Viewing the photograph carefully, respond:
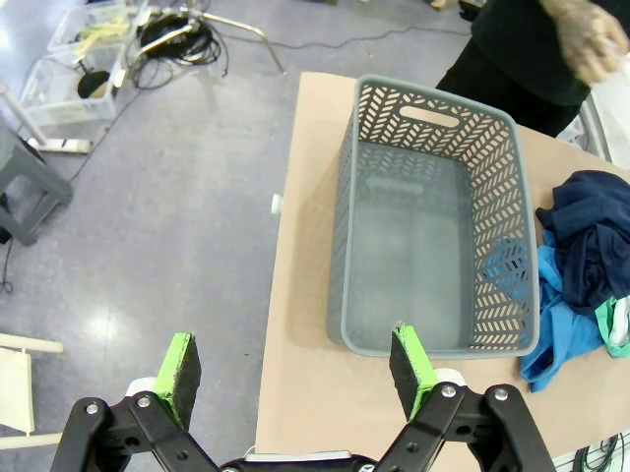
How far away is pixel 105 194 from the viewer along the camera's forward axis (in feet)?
4.196

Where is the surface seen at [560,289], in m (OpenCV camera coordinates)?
(0.355, 0.075, 0.427)

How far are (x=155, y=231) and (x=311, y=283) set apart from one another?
1.038 m

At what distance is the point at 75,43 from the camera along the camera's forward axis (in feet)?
4.313

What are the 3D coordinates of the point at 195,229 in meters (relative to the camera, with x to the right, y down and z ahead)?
(-0.451, -0.032, 1.297)

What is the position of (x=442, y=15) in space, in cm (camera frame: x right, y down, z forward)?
(85.5, -149.6, 195.9)

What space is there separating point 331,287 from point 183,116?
4.325 ft

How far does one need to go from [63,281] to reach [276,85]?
126.0 cm

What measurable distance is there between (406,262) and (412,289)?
0.121ft

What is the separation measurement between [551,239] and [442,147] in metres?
0.239

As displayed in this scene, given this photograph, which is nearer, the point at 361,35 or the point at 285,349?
the point at 285,349

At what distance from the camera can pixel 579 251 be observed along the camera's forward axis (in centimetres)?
40.2

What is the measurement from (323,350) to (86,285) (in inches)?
45.80

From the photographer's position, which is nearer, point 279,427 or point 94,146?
point 279,427

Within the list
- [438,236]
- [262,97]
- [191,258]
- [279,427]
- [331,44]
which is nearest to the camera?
[279,427]

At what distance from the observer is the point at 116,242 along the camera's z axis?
4.043ft

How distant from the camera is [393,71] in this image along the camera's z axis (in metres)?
1.702

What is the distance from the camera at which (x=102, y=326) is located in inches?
44.44

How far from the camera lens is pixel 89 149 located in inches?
51.34

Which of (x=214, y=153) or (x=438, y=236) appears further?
(x=214, y=153)

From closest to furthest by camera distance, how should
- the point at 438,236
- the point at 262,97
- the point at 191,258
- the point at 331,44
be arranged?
the point at 438,236 → the point at 191,258 → the point at 262,97 → the point at 331,44

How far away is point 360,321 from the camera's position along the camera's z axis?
42.2 cm

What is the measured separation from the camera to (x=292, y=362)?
40.1 centimetres
